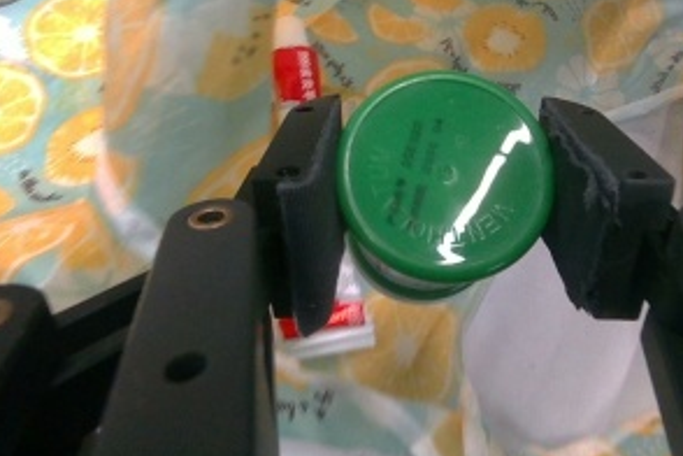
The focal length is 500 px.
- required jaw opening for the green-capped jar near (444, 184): 4 cm
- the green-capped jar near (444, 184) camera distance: 10 cm
